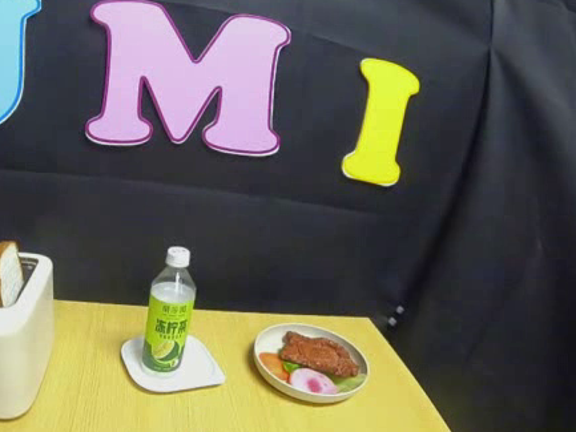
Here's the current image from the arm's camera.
- How much farther from the camera is the green-labelled bottle at (169, 314) than the table at (79, 427)?
A) 126 mm
B) 253 mm
C) 508 mm
D) 1018 mm
- A)
- How much farther from the camera is pixel (411, 117) than pixel (201, 388)?
A) 385 mm
B) 206 mm
- A)
- How much farther from the camera is pixel (436, 182) than pixel (95, 419)?
A) 298 mm
B) 591 mm
C) 76 mm
D) 150 mm
- B)
- How much farther from the camera is pixel (289, 294) than pixel (115, 290)?
A) 297 mm
B) 155 mm
- B)
- Looking at this photo, what's the depth of pixel (327, 392)?
A) 140 mm
B) 66 mm
C) 624 mm
D) 295 mm
- C)
- So how far is pixel (411, 117) from the table at (79, 427)?
A) 541 mm
B) 945 mm
- B)
